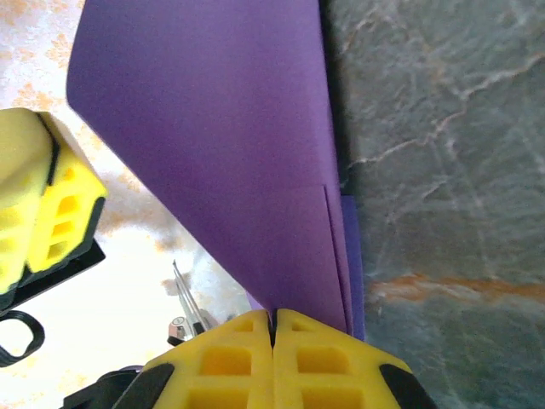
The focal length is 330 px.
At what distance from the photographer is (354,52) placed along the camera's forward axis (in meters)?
0.073

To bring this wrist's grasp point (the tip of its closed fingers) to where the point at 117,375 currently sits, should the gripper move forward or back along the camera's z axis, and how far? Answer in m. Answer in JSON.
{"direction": "forward", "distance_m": 0.257}

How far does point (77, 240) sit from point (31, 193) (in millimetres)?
43

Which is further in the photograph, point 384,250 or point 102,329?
point 102,329

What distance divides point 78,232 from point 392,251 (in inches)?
4.84

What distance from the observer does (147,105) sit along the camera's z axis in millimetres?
94

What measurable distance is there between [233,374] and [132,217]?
0.585 meters

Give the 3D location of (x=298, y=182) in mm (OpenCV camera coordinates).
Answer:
(6, -5, 84)

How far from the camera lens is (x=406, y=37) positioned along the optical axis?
6.0 centimetres

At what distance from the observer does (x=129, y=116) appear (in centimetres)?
9.5

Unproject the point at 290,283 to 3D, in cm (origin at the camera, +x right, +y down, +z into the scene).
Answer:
(0.4, 2.2, 8.9)

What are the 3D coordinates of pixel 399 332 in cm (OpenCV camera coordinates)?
(3.0, 3.2, 8.0)

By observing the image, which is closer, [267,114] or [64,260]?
[267,114]

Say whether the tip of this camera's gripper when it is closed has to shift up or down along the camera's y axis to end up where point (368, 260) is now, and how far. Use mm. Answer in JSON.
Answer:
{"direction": "up", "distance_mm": 20}

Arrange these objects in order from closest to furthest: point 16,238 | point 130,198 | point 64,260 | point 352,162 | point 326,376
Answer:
point 326,376, point 352,162, point 16,238, point 64,260, point 130,198

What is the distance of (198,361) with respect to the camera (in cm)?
6.6

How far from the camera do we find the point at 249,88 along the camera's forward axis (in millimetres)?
85

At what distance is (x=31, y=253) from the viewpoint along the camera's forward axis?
0.120 meters

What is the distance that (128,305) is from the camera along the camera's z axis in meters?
0.624

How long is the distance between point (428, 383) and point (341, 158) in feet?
0.185

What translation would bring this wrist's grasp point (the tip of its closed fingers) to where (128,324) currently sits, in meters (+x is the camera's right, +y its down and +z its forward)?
(-0.282, 0.198, 0.536)

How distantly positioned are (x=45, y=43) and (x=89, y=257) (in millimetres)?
509

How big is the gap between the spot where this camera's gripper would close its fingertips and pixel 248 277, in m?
0.016

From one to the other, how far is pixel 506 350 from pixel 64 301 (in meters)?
0.678

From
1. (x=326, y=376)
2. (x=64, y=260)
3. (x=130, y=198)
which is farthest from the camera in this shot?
(x=130, y=198)

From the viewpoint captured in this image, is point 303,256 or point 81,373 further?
point 81,373

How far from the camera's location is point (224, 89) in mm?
87
